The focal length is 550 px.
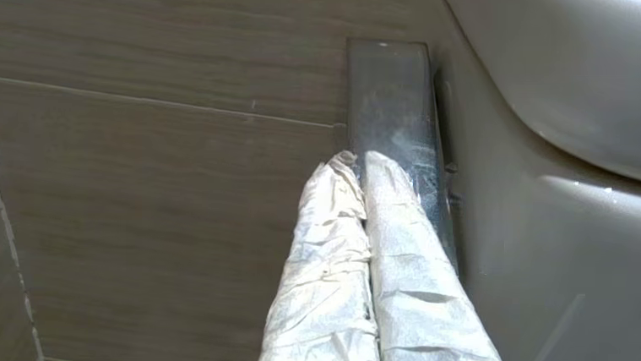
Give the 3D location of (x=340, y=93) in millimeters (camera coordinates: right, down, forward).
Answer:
(15, -65, 418)

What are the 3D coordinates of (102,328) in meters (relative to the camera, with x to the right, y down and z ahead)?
(-0.225, 0.153, 0.552)

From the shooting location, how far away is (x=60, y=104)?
1.388 ft

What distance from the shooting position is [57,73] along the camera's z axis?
1.347 feet

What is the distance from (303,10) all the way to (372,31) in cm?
5.0

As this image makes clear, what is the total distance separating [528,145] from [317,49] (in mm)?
295

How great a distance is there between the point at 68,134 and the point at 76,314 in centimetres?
20.8

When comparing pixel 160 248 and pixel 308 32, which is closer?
pixel 308 32

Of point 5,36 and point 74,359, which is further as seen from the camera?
point 74,359

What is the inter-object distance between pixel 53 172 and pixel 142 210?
0.260ft

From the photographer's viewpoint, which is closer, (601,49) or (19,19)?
(601,49)

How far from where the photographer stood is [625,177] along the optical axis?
0.116 metres

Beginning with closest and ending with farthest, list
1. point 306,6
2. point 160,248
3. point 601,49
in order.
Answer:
point 601,49
point 306,6
point 160,248

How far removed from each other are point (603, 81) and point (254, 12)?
0.315 metres

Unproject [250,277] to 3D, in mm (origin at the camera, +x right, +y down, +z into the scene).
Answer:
(-66, 92, 511)

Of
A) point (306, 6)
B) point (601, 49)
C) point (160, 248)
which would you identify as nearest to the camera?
point (601, 49)

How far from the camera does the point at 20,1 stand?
1.258 ft

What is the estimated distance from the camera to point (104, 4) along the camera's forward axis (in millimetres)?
385

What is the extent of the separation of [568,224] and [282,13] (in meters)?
0.308

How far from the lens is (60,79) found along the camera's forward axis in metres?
0.413

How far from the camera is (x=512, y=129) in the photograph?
0.418 ft

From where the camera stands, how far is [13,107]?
16.71 inches

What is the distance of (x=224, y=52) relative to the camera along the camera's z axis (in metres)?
0.402
